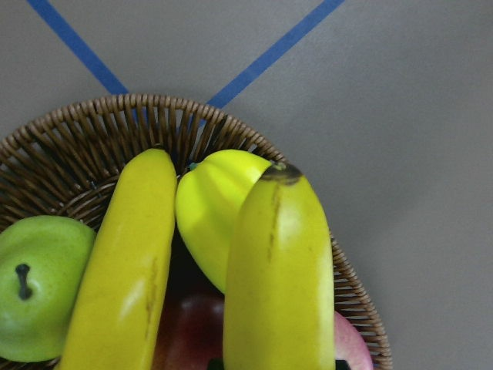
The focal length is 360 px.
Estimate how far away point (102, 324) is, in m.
0.15
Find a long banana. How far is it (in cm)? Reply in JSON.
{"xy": [119, 304], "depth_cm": 15.3}
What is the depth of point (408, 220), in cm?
31.0
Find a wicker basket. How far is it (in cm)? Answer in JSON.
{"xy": [62, 162], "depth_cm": 23.3}
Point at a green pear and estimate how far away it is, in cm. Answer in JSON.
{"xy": [45, 250], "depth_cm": 17.9}
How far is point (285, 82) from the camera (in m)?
0.29
